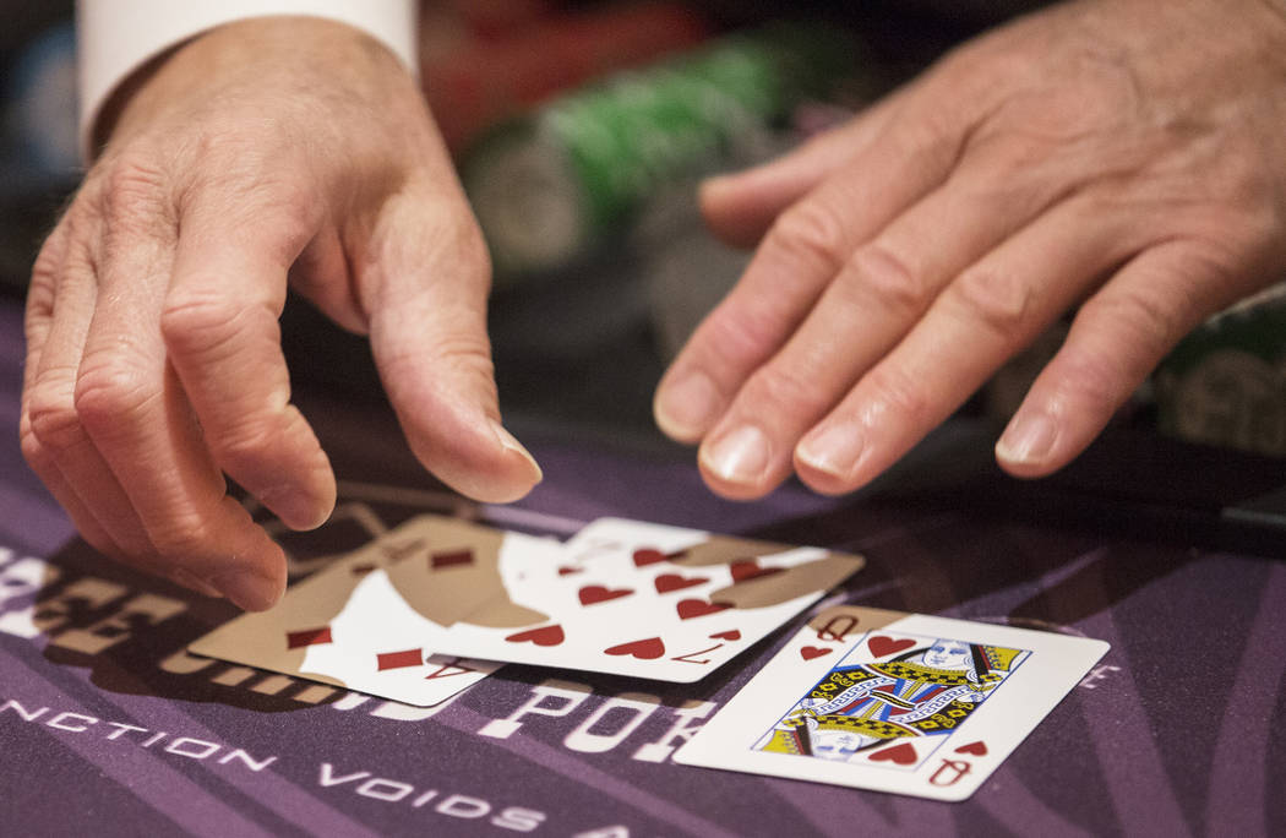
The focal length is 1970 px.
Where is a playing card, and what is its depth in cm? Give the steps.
Location: (649, 600)
Opposite edges: (445, 631), (857, 565)
Apparent span = √((857 − 445)² + (631 − 565)²) = 417 px
Real span ≈ 10.1 cm
Depth = focal length × real span / apparent span = 1970 × 10.1 / 417 = 47.7 cm
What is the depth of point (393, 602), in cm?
48.4
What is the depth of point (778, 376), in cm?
50.4
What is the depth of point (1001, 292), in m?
0.502
